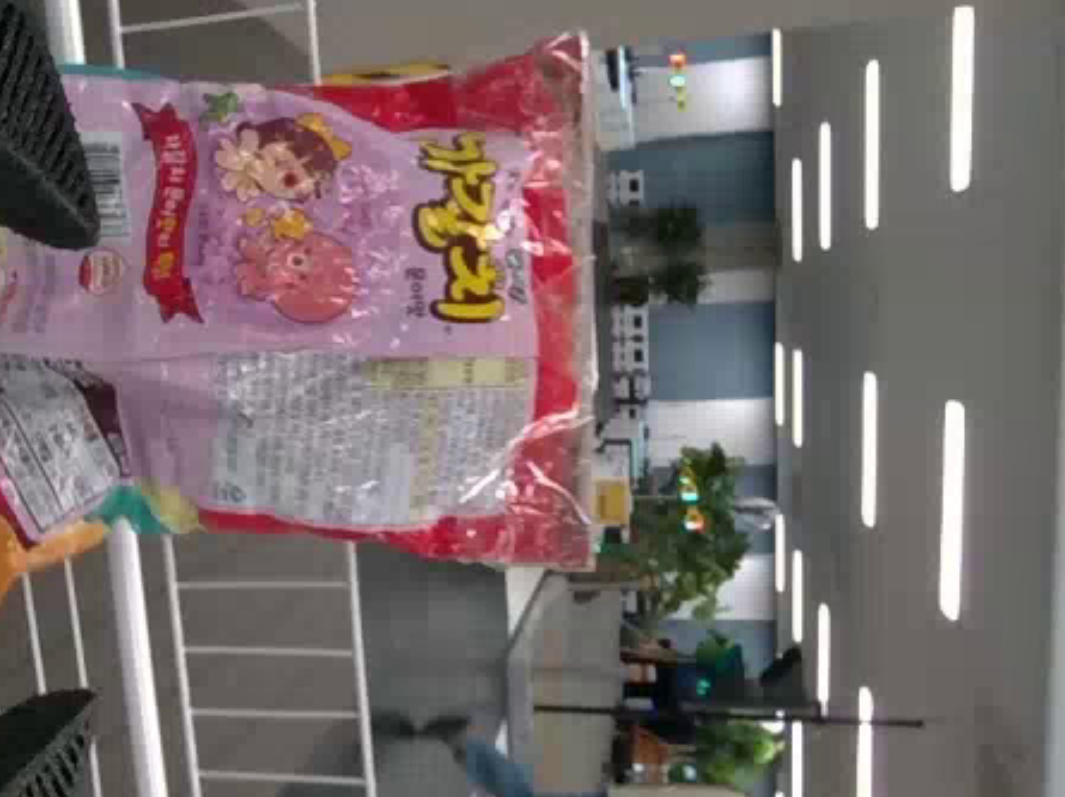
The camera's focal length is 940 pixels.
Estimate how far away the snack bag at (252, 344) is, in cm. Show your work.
Real size ≈ 13.3 cm
Edges: (223, 87), (273, 529)
Size in the image = sqrt((273 - 223)^2 + (529 - 87)^2) = 445 px
Distance = focal length * real size / size in the image = 940 * 13.3 / 445 = 28.1 cm
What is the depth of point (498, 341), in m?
0.288
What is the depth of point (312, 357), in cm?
27.0
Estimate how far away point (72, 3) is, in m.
0.351
